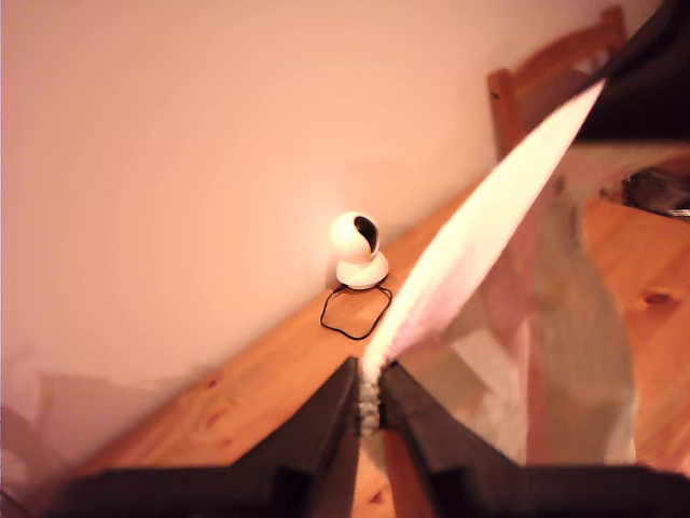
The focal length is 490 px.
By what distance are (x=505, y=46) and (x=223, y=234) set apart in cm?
55.5

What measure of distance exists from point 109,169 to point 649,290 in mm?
648

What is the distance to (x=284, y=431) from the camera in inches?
3.60

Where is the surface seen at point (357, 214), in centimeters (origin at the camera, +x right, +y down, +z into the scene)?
(0.1, -7.9, 71.4)

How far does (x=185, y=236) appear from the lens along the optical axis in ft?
2.054

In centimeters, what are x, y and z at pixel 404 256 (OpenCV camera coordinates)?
(7.8, -1.9, 78.8)

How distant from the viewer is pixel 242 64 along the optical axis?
1.911ft

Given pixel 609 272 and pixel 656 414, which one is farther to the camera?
pixel 609 272

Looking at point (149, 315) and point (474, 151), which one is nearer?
point (149, 315)

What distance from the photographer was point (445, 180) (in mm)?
857

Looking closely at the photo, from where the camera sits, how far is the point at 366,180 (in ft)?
2.480

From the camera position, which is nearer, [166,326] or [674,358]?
[674,358]

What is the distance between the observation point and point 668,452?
45.1 cm

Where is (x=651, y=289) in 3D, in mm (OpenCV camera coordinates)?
(360, 26, 599)

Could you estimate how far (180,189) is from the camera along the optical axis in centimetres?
59.8

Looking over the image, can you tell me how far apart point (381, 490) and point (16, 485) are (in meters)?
0.462

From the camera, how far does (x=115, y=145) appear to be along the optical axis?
1.771ft

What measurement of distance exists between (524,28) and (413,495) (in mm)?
898

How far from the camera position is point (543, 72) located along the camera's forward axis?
0.884 m

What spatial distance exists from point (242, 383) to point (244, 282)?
0.467 feet

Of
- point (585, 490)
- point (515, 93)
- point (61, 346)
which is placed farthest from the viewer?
point (515, 93)

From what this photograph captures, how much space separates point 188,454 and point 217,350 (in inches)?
6.15

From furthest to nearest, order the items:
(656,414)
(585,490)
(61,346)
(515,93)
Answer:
(515,93), (61,346), (656,414), (585,490)
